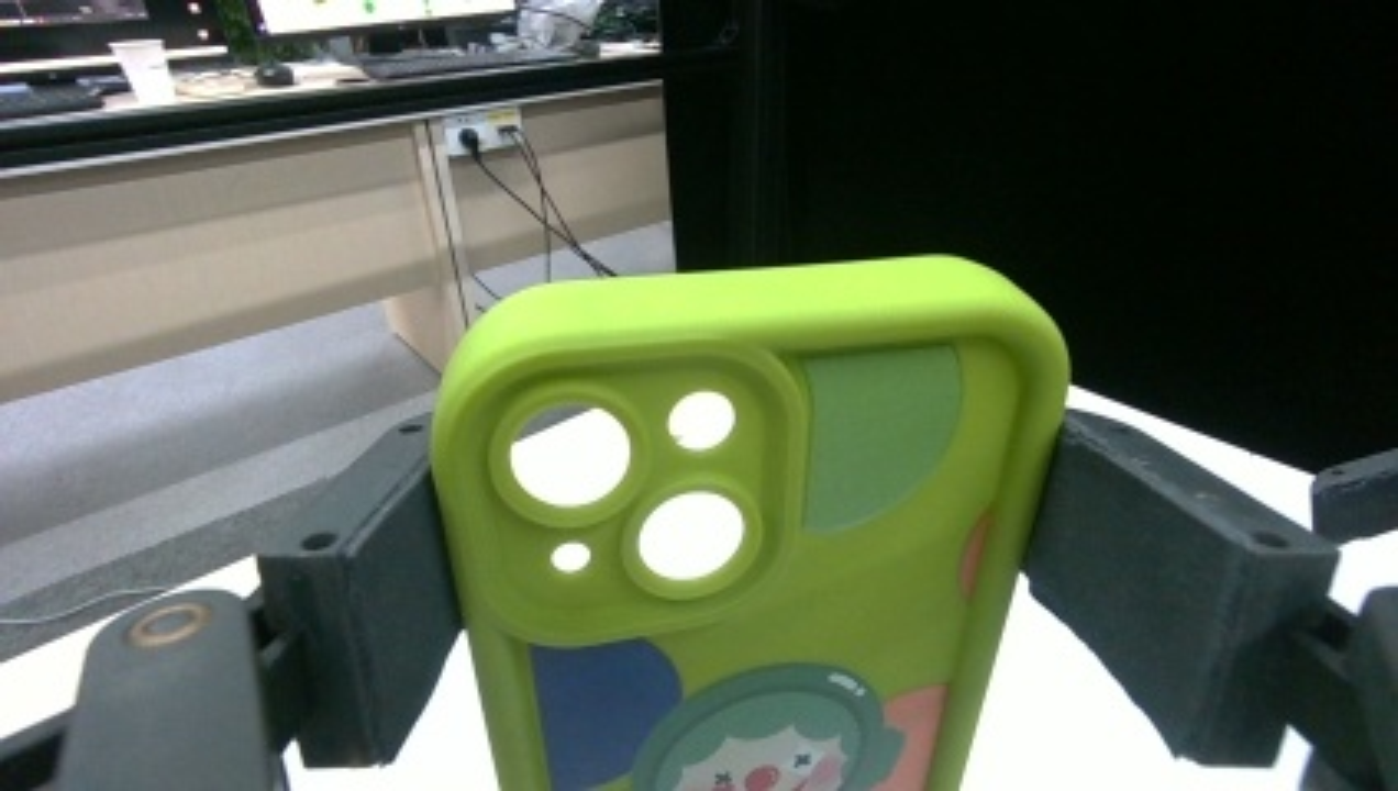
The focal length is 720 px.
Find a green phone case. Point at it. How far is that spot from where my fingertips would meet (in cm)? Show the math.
Where the fingertips would meet: pixel (758, 444), depth ≈ 11.4 cm
Green phone case: pixel (750, 545), depth ≈ 8.8 cm
Forward = object depth − fingertip depth = 8.8 − 11.4 = -2.6 cm
Right of the fingertips ≈ -0.3 cm
Down from the fingertips ≈ 1.1 cm
Distance = √(forward² + right² + down²) = √((-2.6)² + (-0.3)² + 1.1²) = 2.8 cm
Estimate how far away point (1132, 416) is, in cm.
47.3
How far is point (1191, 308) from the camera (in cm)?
94.0
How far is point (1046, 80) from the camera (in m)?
0.975
